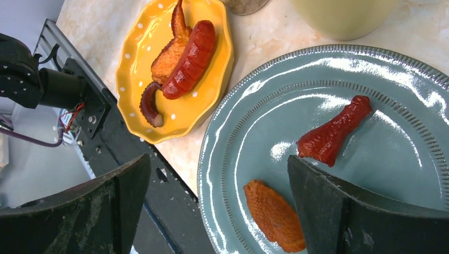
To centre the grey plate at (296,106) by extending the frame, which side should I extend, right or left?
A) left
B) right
B
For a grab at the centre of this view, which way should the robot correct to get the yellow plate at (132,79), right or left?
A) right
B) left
B
